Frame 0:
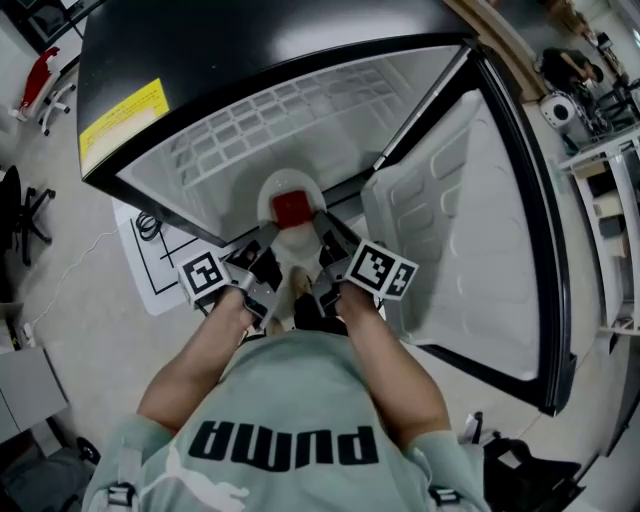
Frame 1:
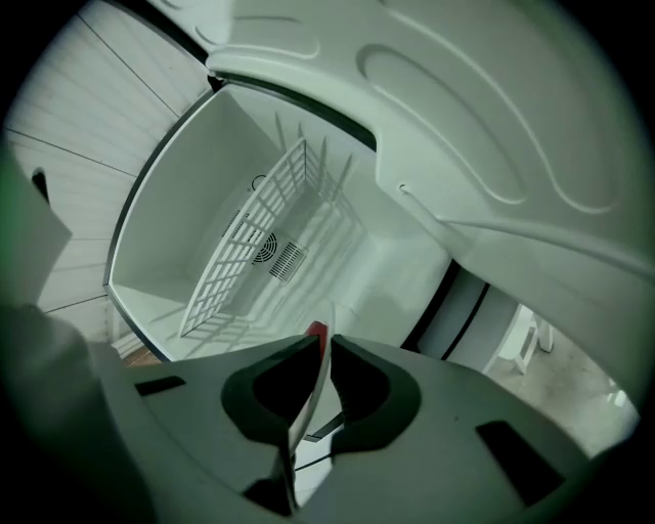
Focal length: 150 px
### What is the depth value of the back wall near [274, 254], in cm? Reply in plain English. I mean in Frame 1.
34.1 centimeters from the camera.

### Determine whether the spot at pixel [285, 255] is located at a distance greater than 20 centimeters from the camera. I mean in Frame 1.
Yes

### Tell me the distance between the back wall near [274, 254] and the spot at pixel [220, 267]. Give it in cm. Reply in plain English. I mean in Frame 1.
Around 14.4 centimeters, point to point.

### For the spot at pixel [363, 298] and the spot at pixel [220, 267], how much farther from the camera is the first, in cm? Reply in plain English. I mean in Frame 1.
It's 11.5 centimeters farther away.

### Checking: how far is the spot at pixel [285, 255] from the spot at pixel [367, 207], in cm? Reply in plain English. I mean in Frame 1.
About 20.8 centimeters, straight-line.

